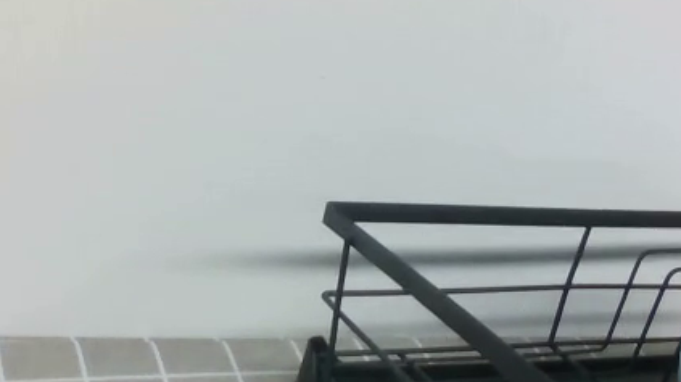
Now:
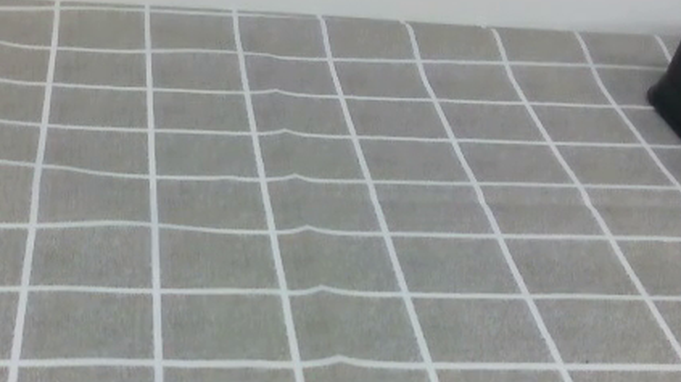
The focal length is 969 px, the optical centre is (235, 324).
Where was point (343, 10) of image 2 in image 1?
[19, 330]
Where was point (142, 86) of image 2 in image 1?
out of view
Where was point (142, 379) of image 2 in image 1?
out of view
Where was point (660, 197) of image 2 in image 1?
out of view
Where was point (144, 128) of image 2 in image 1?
out of view
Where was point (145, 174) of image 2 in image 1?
out of view
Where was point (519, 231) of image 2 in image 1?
out of view
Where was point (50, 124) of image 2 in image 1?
out of view
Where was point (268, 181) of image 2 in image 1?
out of view
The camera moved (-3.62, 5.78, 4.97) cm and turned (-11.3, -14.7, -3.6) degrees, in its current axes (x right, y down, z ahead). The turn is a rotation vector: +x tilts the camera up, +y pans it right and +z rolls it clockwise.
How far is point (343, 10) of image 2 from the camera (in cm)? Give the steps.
Same point in image 1: (19, 330)
Lens distortion: small
Without the rotation = (19, 330) rotated by (11.3, 14.7, 3.6) degrees = (276, 132)
Shift in y = 132 - 10 = 122 px
Pixels from centre = 132 - 324 = -192 px
Depth = (focal length * move down - pixels from centre * move ahead) / shift = (969 * 5.78 - (-192) * 4.97) / 122 = (5600.82 - (-954.24)) / 122 = 6555.06 / 122 = 53.7 cm
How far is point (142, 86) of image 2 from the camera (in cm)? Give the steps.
Same point in image 1: out of view, so can't triangulate
Depth: about 46.8 cm
